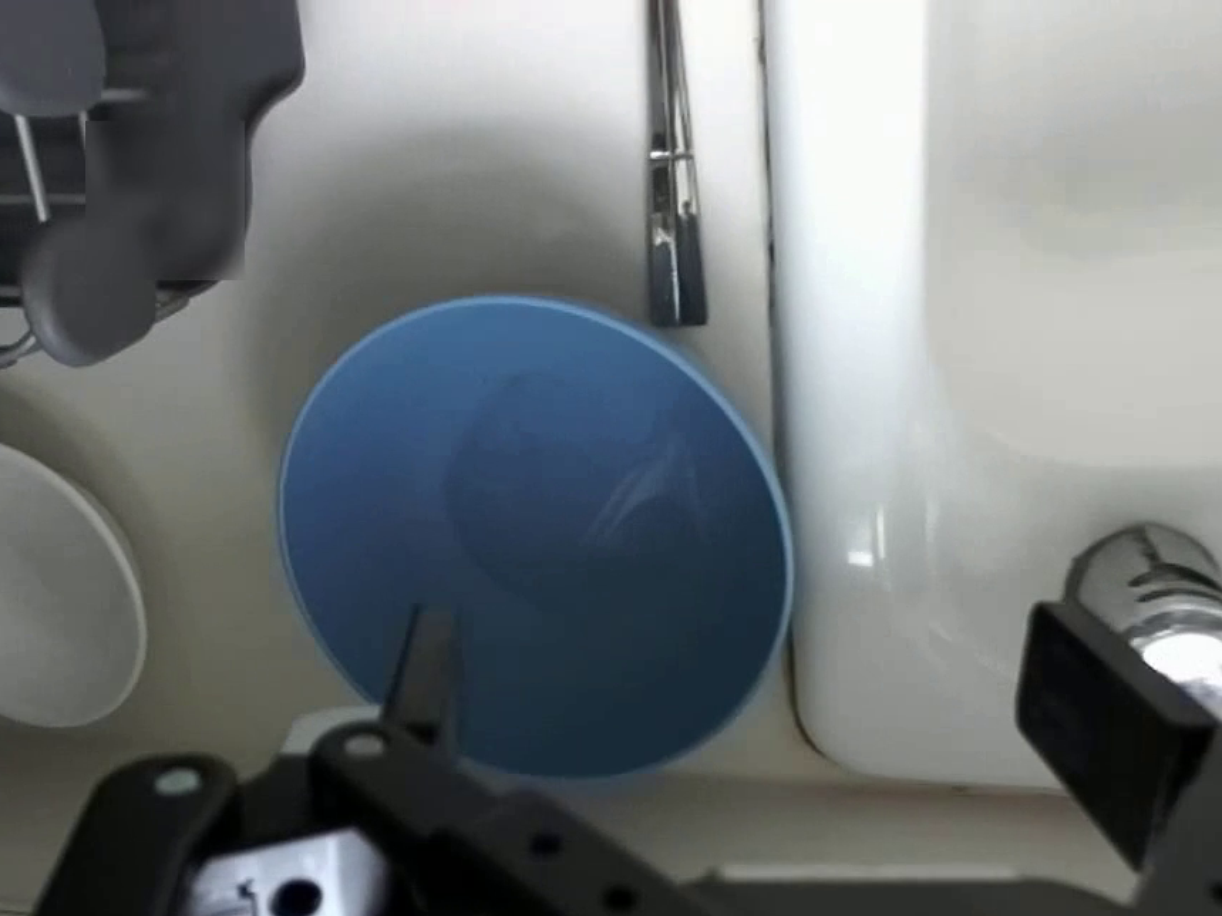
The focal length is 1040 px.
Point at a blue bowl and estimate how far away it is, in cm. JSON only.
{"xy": [556, 512], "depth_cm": 39.3}
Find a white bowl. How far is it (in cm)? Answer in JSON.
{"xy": [4, 581], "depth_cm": 47.1}
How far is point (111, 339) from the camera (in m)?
0.287
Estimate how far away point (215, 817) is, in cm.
10.2
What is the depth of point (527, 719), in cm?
38.1
